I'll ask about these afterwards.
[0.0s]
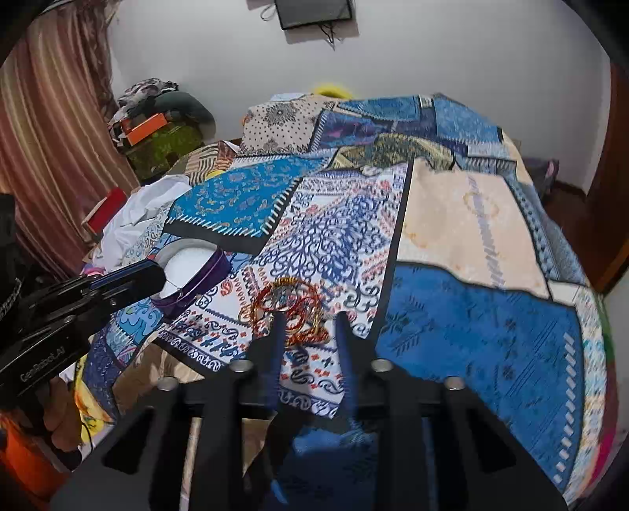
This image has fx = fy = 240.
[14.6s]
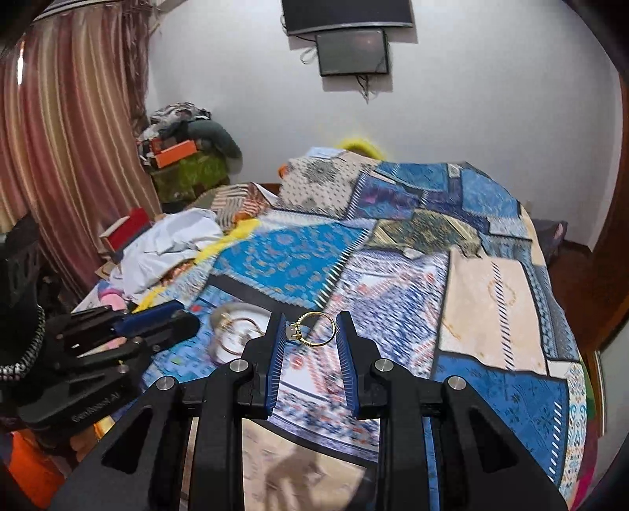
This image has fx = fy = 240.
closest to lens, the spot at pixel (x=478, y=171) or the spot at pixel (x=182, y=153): The spot at pixel (x=478, y=171).
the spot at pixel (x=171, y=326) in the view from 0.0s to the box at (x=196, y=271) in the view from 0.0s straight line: 0.081 metres.
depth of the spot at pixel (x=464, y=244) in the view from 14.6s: 0.393 metres.
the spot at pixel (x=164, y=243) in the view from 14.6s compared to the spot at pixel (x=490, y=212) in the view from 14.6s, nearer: The spot at pixel (x=490, y=212) in the view from 14.6s.
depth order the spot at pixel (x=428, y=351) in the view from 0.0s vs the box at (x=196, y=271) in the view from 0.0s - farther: The box at (x=196, y=271) in the view from 0.0s.
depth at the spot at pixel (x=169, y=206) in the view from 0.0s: 0.392 metres.
